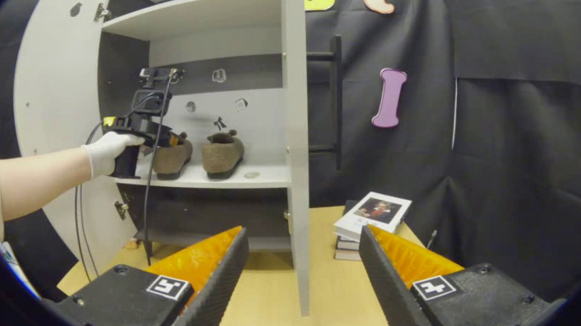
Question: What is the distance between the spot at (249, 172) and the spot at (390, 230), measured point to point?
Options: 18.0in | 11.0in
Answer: 18.0in

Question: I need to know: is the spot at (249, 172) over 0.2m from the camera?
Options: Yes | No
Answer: Yes

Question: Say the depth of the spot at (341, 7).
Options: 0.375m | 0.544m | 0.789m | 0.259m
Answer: 0.789m

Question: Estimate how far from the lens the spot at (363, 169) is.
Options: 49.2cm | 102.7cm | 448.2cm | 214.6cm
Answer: 102.7cm

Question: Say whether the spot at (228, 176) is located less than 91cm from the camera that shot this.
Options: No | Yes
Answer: Yes

